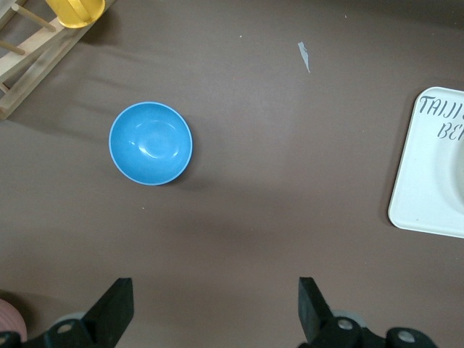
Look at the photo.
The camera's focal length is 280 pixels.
The width across the blue bowl works out to 14 centimeters.
Seen from the camera, the blue bowl lies at a depth of 49 centimeters.
